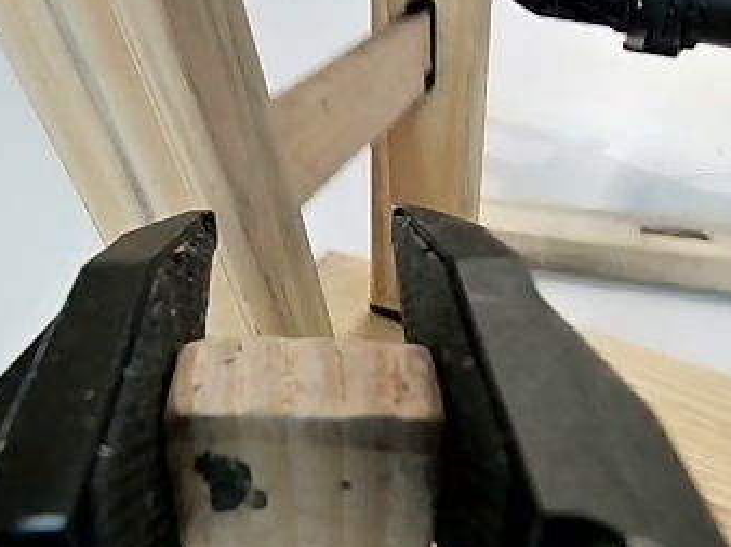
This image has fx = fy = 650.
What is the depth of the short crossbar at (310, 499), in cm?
7.4
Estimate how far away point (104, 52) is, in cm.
9.0
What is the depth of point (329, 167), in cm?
15.7
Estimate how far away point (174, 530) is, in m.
0.08
